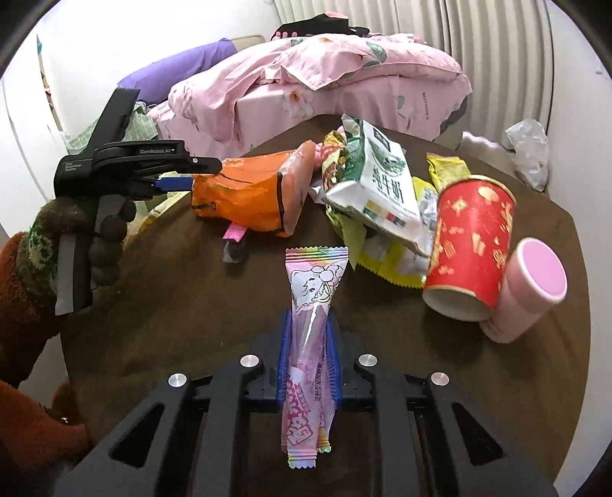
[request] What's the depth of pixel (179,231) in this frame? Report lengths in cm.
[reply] 24.6
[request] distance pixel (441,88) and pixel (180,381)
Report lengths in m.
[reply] 0.982
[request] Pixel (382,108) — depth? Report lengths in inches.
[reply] 15.6
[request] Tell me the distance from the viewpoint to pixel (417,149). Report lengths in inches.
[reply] 11.8
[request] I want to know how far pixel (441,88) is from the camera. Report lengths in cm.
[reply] 58.0
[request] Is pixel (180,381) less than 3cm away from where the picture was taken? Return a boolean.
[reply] False
